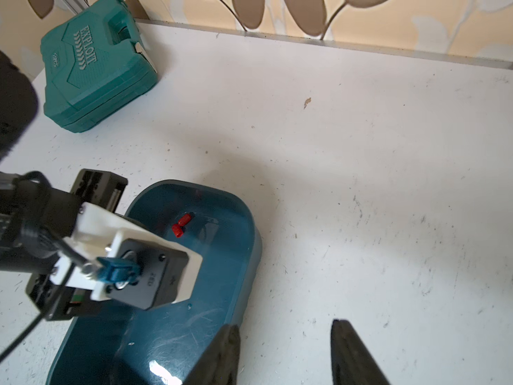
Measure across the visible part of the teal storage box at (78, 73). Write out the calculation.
Actual size ≈ 19.4 cm
Endpoints: (45, 95), (139, 35)
Apparent size = √((139 - 45)² + (95 - 35)²) = 112 px
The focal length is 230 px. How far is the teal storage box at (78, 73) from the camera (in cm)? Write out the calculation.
Distance from the camera = focal length × actual size / apparent size = 230 × 19.4 / 112 = 39.8 cm
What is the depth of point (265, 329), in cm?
25.9
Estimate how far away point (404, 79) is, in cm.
33.4
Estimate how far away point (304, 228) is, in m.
0.29
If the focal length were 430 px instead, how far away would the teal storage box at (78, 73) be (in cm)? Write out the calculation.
Distance from the camera = focal length × actual size / apparent size = 430 × 19.4 / 112 = 74.5 cm
